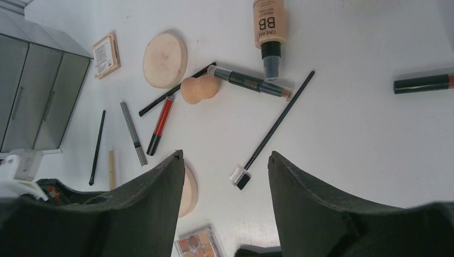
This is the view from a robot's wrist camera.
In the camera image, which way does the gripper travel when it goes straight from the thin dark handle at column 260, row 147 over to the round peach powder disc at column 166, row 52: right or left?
left
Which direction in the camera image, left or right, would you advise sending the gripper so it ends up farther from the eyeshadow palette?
right
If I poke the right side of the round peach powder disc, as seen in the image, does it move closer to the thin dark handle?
no
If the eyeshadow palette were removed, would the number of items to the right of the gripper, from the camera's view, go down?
no
